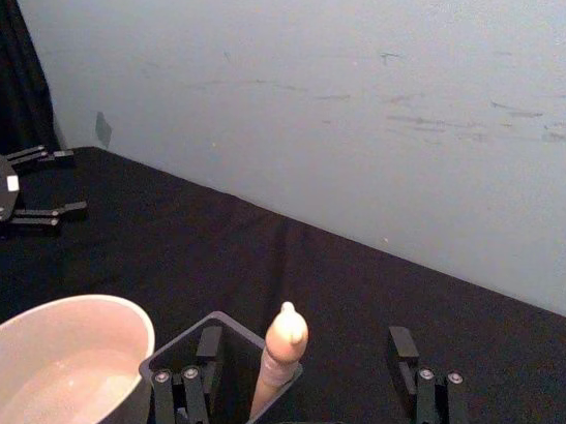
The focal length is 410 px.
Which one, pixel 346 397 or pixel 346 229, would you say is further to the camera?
pixel 346 229

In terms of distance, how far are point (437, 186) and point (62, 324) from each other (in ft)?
1.178

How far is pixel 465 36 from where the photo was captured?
33.8 cm

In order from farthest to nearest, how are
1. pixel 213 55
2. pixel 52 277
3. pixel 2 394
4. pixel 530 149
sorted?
pixel 213 55, pixel 52 277, pixel 530 149, pixel 2 394

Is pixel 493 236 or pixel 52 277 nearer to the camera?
pixel 493 236

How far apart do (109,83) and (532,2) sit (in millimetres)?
661

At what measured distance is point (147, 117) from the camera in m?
0.696

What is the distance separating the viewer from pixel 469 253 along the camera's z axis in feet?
1.369

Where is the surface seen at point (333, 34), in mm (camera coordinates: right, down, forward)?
(52, -181, 414)

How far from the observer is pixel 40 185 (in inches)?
27.49

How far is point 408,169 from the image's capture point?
423 millimetres

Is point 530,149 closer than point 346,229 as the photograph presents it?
Yes

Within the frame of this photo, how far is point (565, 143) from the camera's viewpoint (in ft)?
1.060

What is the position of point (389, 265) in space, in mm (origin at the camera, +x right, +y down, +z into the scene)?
(119, 59, 452)

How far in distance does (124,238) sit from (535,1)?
50.1cm

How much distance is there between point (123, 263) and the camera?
49.0 cm

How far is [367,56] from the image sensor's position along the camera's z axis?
0.401 metres

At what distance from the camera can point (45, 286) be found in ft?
1.490

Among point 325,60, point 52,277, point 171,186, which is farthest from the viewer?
point 171,186

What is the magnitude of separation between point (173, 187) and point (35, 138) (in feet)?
1.577

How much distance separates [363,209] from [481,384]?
221 millimetres

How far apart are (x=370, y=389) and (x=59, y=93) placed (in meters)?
0.868

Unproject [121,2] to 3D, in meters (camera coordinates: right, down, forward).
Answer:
(-0.243, -0.317, 0.612)
